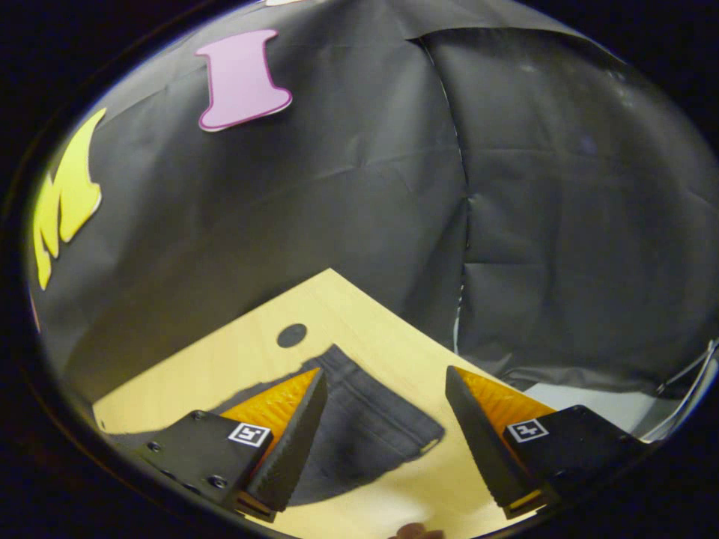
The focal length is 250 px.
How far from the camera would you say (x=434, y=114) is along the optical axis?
0.443 meters

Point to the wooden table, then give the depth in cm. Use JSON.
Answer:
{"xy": [216, 367], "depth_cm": 31.2}

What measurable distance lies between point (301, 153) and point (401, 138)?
0.735 feet

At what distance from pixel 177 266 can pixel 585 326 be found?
1.055 meters

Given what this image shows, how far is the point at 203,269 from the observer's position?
36.2 centimetres

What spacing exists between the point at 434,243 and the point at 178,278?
1.844 feet

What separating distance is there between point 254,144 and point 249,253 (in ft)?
0.721

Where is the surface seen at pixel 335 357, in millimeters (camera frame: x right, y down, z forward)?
(-30, 117, 265)

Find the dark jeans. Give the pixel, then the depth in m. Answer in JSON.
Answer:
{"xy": [371, 430], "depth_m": 0.163}

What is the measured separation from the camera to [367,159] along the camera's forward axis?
45.6 centimetres

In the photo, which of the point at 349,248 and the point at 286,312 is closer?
the point at 286,312

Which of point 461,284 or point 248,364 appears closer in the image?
point 248,364

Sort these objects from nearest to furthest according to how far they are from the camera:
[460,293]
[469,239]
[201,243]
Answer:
[201,243] → [469,239] → [460,293]

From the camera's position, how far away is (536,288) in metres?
0.564

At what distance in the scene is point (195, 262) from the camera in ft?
1.143

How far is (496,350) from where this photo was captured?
2.478ft

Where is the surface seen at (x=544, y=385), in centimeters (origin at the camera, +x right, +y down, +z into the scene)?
(74.9, 54.5, 65.7)

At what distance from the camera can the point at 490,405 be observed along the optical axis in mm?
83

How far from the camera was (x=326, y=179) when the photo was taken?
438 mm
